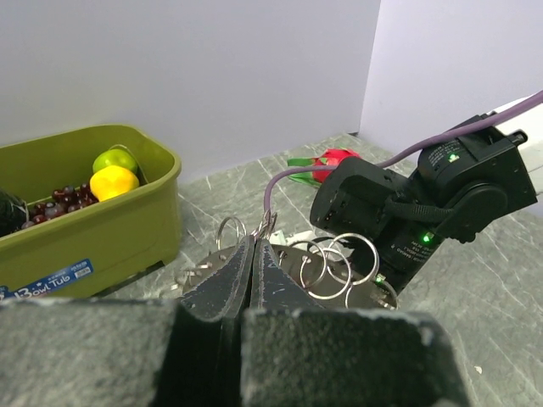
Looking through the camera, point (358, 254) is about thirty-two centimetres away.
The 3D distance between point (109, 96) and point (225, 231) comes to thirty-three centimetres.
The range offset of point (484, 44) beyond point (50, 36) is eighteen centimetres.
